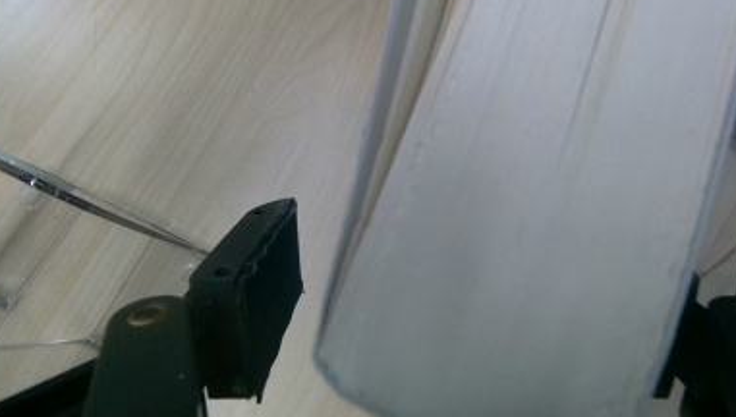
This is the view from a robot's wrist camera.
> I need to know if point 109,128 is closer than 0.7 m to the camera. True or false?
true
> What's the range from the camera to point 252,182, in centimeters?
Roughly 29.4 cm.
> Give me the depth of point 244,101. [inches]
Its depth is about 12.2 in.
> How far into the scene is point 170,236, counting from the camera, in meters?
It's roughly 0.283 m from the lens.
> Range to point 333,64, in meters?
Looks like 0.319 m.
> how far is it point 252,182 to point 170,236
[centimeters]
I get 6.3 cm.
